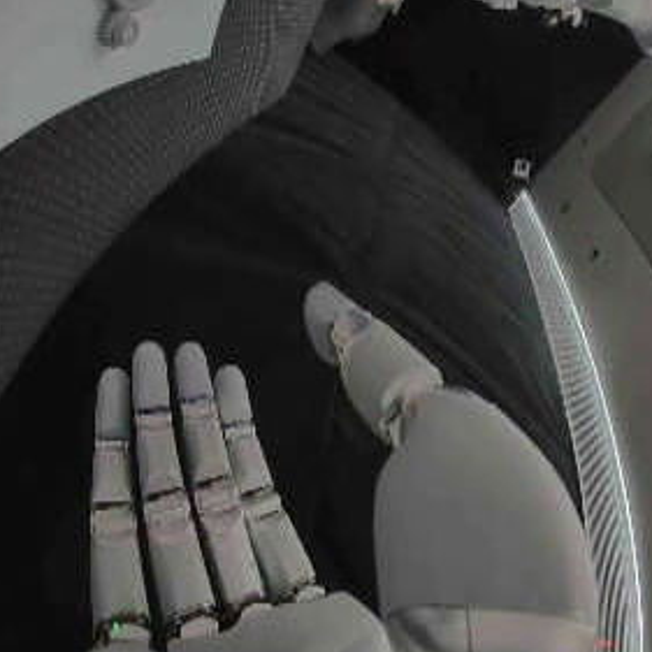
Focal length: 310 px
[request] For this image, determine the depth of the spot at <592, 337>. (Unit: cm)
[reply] 161.7 centimeters
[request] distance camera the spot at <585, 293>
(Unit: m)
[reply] 1.777 meters
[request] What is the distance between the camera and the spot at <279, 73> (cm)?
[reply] 56.5 centimeters
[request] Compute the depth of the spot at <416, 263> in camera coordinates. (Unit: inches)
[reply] 47.8 inches
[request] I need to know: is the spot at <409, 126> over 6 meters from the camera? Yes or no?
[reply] no
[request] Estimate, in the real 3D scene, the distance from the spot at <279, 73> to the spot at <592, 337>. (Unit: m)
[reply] 2.116 meters
